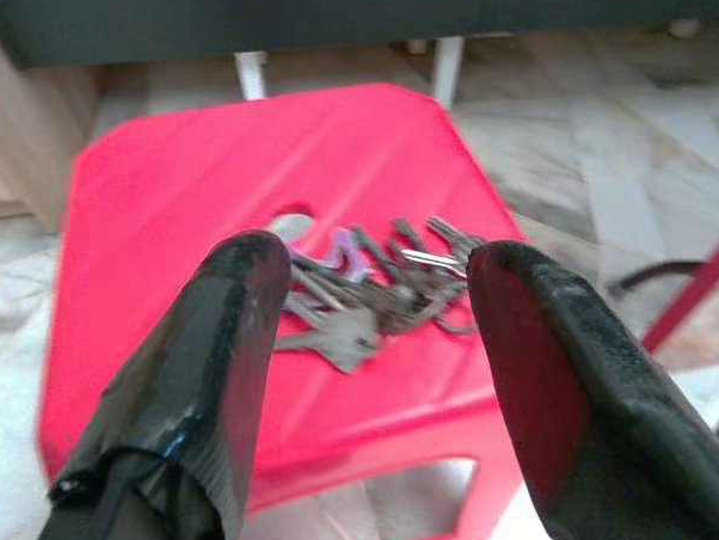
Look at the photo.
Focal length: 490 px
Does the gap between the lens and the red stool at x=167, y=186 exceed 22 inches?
No.

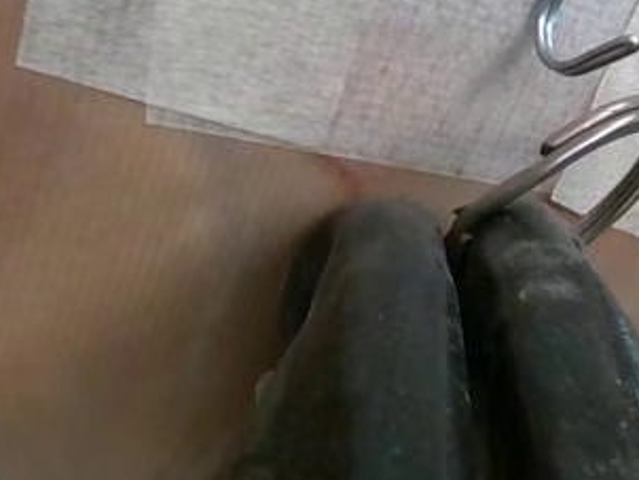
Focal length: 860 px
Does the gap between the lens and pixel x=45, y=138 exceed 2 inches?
Yes.

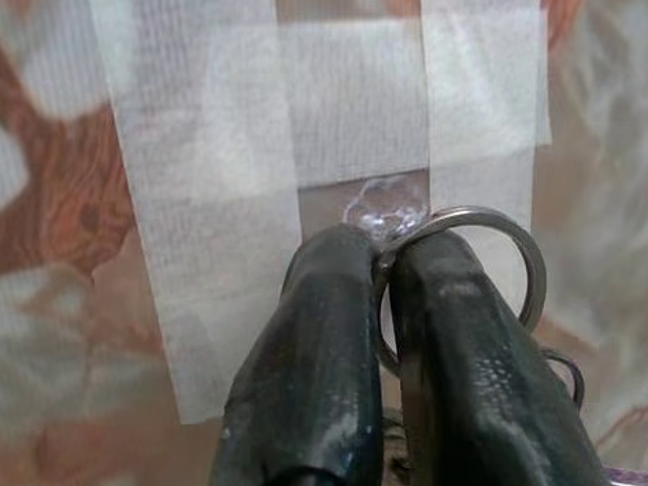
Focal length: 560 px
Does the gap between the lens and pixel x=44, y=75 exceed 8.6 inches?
No.

